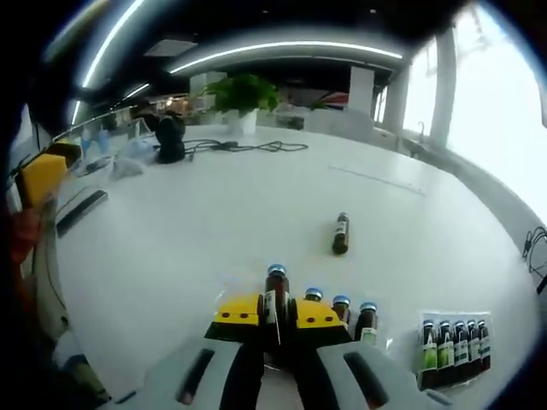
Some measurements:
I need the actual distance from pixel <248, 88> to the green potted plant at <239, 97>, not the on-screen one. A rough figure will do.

about 6 cm

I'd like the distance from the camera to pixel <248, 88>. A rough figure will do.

about 64 cm

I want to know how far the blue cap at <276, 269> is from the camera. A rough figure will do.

about 13 cm

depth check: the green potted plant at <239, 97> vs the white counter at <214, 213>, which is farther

the green potted plant

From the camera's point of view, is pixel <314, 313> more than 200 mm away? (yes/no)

no

